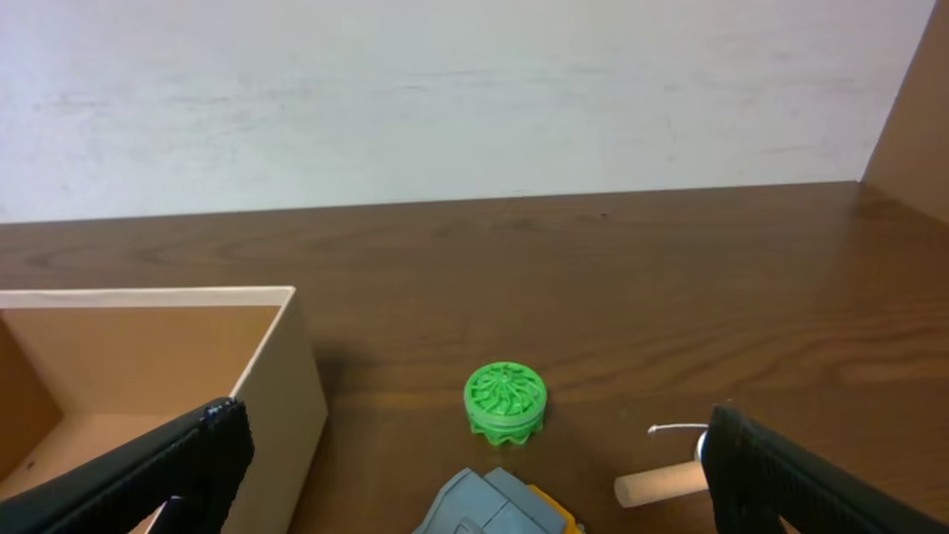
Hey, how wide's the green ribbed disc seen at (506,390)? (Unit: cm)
4.7 centimetres

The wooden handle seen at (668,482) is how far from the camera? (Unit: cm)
25.3 centimetres

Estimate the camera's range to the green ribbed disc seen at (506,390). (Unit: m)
0.297 metres

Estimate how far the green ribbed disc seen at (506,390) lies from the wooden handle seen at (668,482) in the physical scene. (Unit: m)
0.101 metres

